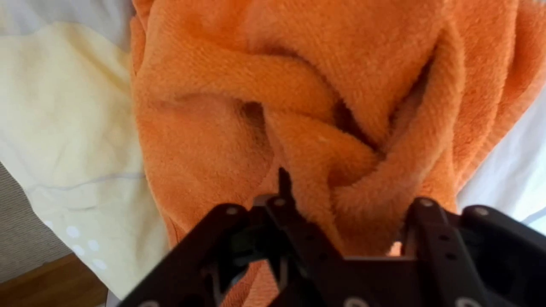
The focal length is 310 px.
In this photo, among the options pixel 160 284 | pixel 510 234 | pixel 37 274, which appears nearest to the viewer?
pixel 160 284

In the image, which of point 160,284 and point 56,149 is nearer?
point 160,284

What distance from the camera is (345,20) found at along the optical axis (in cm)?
12.0

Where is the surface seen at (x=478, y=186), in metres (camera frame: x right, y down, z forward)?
(0.189, 0.029, 0.289)

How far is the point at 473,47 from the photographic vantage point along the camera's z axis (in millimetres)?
183

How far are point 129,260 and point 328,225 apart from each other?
0.22m

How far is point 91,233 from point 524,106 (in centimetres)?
37.1

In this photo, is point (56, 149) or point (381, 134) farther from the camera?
point (56, 149)

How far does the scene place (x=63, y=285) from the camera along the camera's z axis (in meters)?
1.05

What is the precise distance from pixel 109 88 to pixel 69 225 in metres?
0.14

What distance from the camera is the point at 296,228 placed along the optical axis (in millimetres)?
100

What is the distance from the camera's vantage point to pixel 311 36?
0.402ft

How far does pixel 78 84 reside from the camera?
7.90 inches

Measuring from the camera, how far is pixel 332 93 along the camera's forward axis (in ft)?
0.42

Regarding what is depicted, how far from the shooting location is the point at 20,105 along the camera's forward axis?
201mm

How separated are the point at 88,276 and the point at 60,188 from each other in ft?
3.40

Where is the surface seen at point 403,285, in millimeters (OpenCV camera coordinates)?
(35, 36, 85)

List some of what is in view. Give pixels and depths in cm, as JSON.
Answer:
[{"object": "cloth", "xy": [200, 140], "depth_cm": 17.4}]
